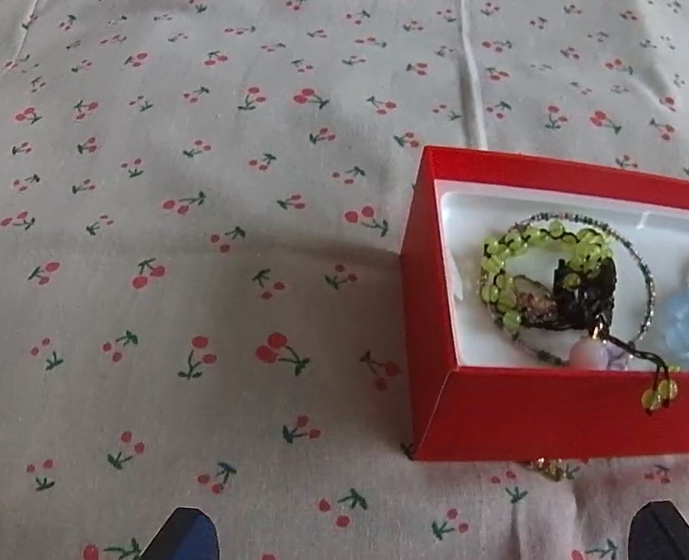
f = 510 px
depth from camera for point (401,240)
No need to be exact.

26 cm

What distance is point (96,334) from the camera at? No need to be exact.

22 cm

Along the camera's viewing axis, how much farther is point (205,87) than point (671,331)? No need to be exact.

12 cm

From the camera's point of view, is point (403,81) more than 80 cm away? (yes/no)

no

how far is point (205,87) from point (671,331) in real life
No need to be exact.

26 cm

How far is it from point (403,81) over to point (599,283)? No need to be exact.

18 cm

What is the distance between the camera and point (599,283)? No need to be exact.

19 cm

